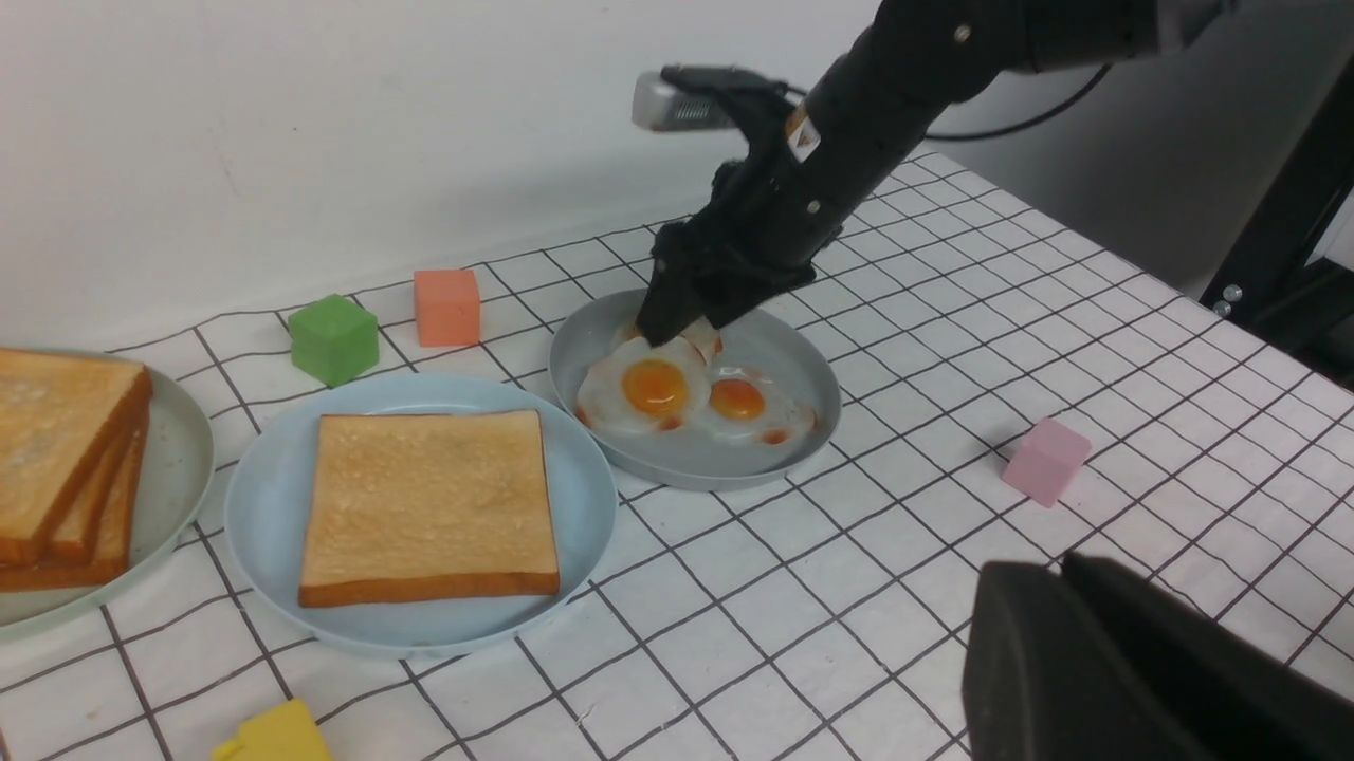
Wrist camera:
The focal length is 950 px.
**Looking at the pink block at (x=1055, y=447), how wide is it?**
Something like 3.7 cm.

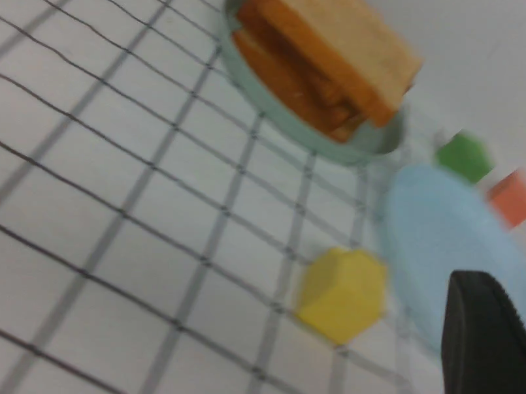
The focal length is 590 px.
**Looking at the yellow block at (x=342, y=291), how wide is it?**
Something like 5.0 cm.

